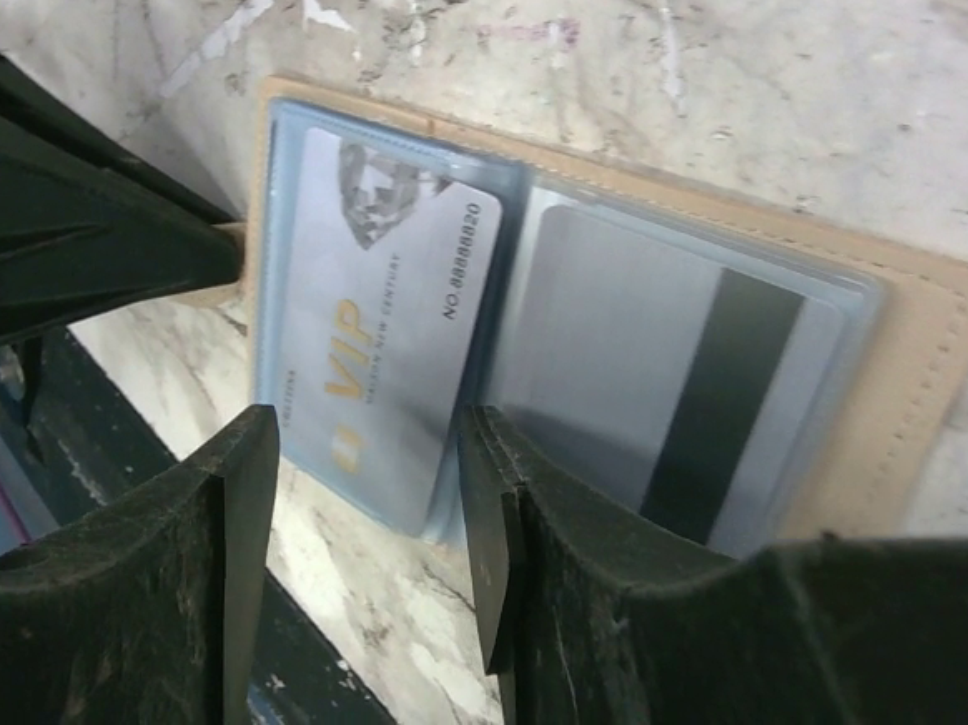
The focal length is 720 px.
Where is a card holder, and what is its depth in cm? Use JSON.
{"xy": [684, 338], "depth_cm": 12.6}
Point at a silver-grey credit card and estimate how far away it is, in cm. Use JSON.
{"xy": [395, 225], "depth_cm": 15.3}
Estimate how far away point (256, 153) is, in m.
0.198
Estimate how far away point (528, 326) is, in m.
0.148
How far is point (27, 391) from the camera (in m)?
0.357
